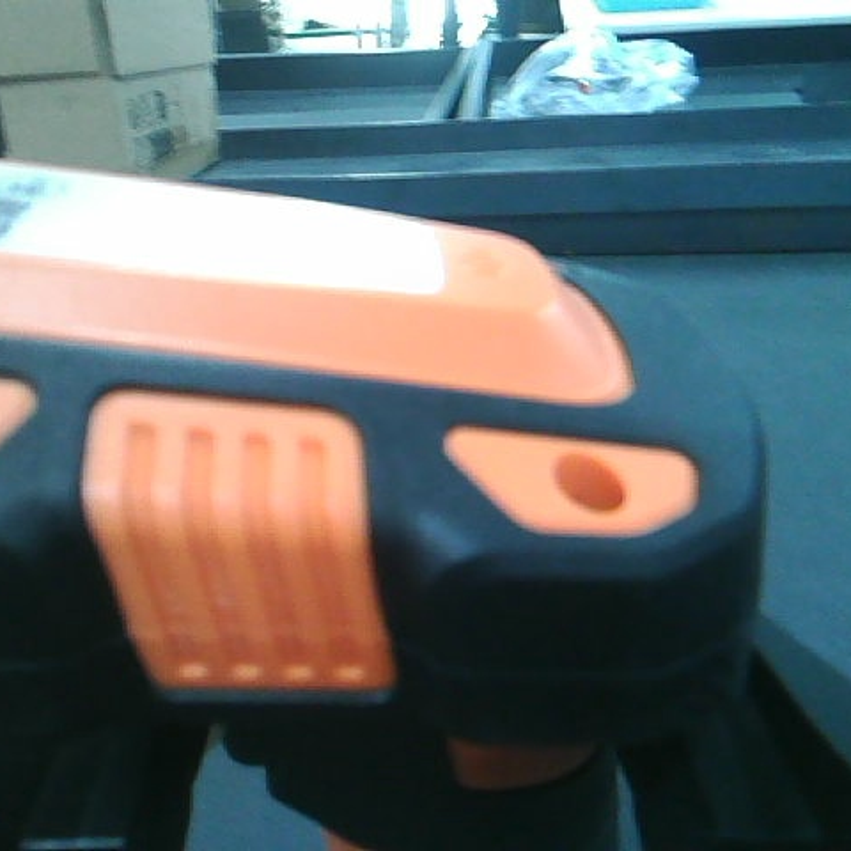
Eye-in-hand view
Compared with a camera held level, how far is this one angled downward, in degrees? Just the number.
36
